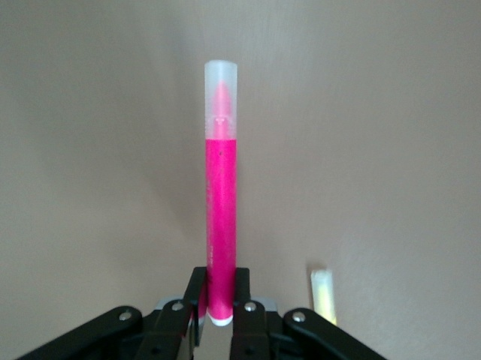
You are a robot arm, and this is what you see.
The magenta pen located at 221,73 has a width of 1.4 cm.
